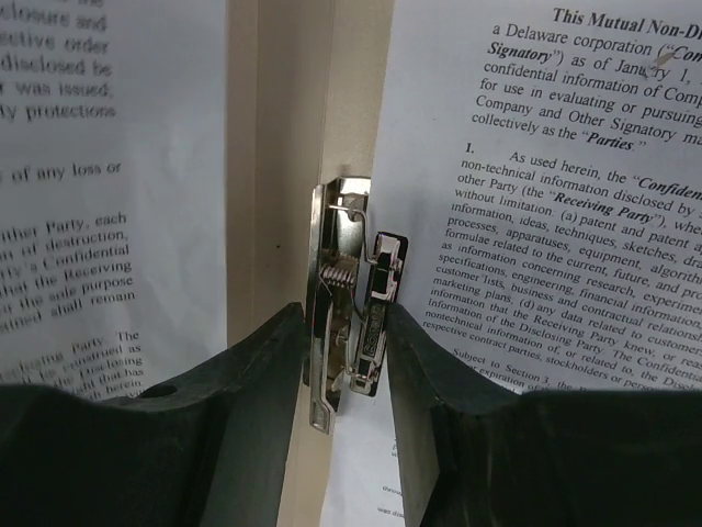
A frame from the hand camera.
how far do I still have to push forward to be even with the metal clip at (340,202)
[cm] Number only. 1.4
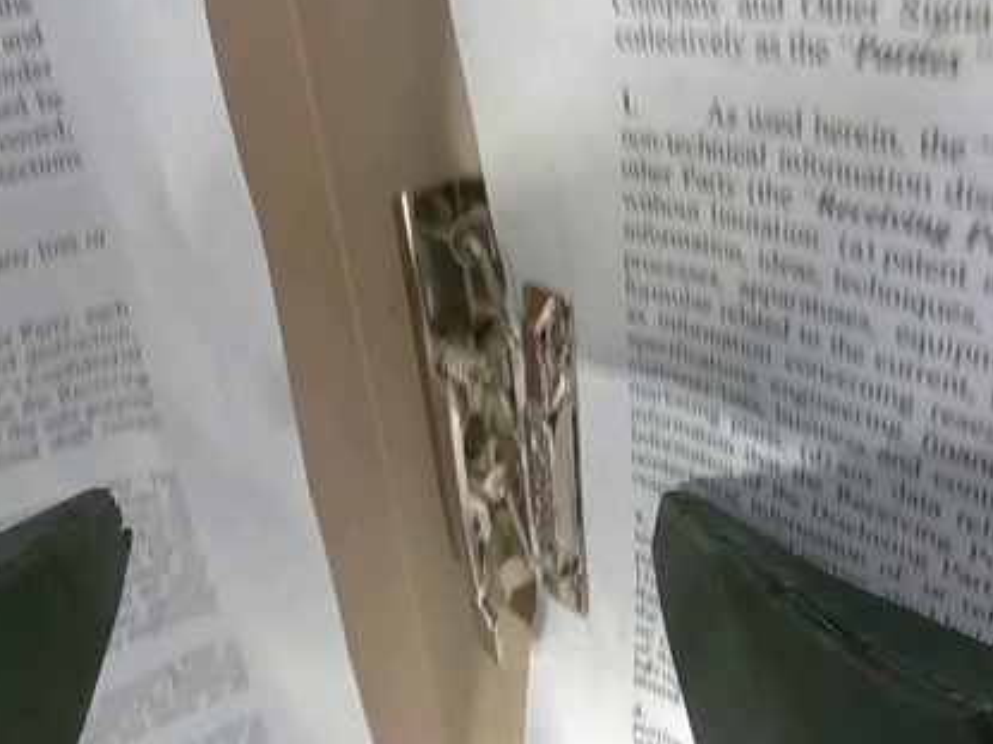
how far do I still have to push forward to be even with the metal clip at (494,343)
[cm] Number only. 3.0
